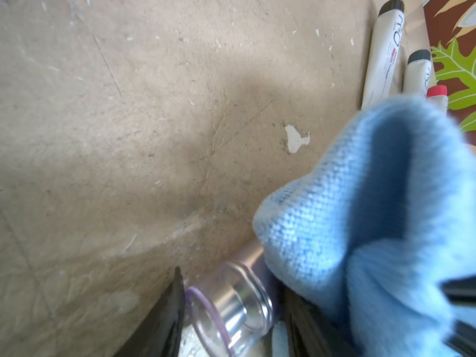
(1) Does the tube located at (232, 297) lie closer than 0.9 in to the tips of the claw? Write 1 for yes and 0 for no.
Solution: 1
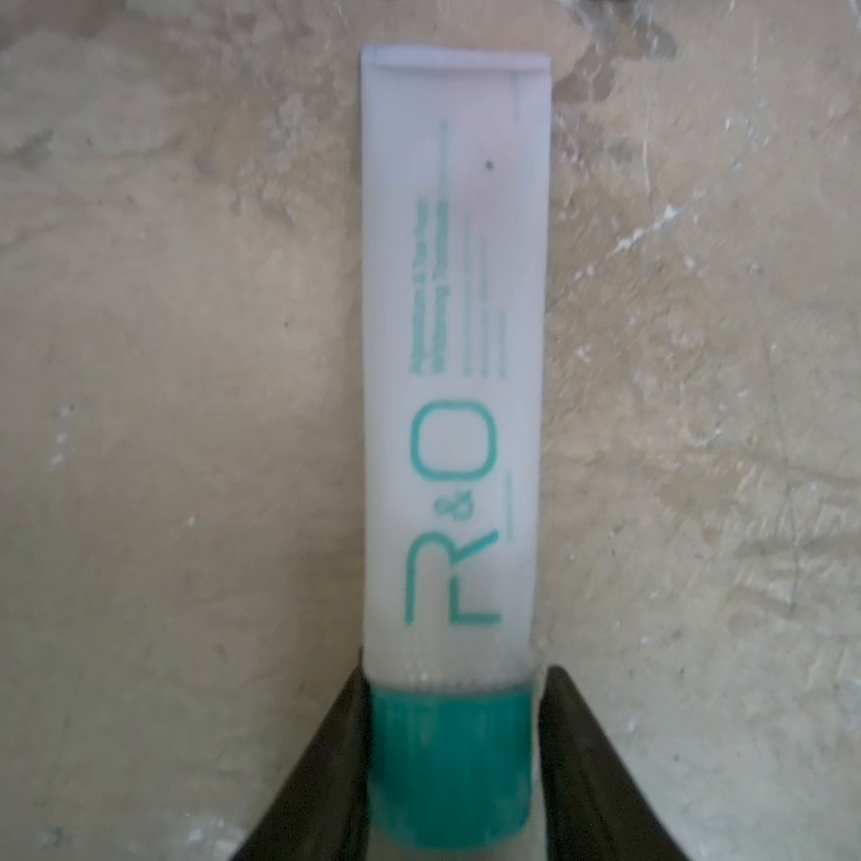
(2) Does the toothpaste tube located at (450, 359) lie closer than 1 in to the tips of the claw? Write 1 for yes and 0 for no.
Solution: 0
